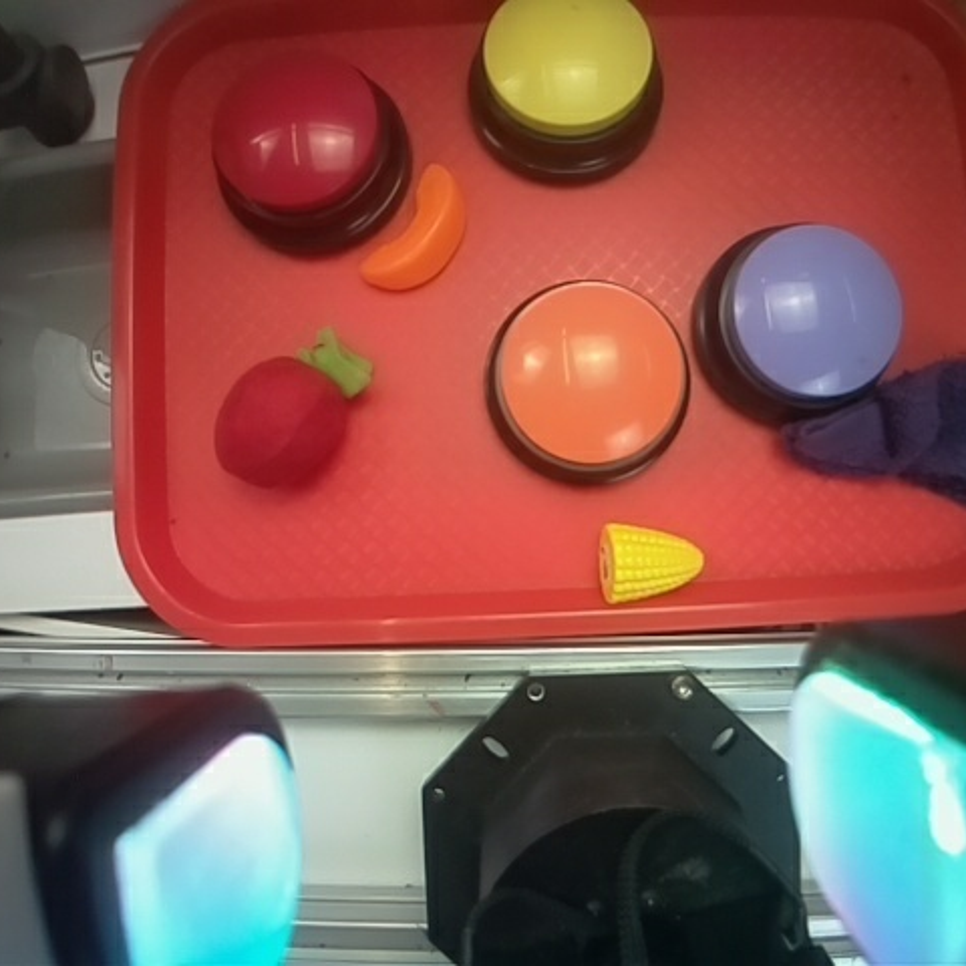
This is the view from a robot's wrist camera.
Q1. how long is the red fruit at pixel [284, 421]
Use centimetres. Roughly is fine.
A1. 7 centimetres

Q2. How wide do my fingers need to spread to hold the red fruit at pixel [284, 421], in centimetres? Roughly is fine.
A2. 5 centimetres

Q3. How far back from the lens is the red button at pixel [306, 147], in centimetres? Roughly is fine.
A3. 26 centimetres

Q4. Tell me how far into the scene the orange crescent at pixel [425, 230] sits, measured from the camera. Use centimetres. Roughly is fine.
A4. 28 centimetres

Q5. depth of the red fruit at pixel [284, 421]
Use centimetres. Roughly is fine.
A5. 25 centimetres

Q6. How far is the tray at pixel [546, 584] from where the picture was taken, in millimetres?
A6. 290 millimetres

